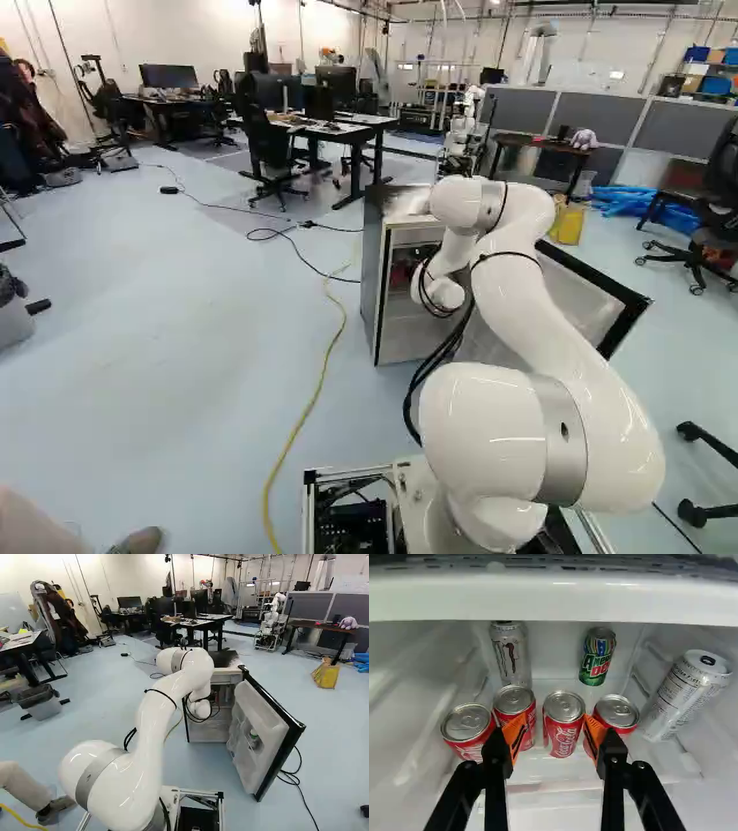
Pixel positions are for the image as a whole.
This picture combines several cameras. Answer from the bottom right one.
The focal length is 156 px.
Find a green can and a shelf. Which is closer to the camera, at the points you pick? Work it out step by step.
Green can: pixel (598, 657), depth ≈ 32.0 cm
Shelf: pixel (551, 776), depth ≈ 23.9 cm
Compare the depths: 23.9 < 32.0
Answer: shelf
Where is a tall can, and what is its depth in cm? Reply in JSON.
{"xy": [684, 697], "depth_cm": 20.2}
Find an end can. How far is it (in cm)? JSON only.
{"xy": [468, 734], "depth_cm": 17.0}
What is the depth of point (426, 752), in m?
0.188
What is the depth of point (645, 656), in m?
0.357
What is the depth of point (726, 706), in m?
0.201
